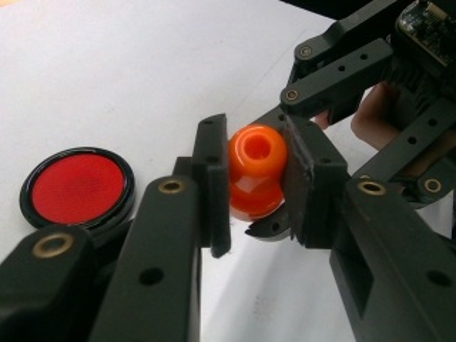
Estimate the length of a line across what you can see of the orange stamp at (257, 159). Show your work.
Actual size ≈ 3.5 cm
Edges: (257, 124), (257, 218)
Size in the image = 218 − 124 = 94 px
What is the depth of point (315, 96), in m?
0.13
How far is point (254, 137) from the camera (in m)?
0.10
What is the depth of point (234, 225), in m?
0.21
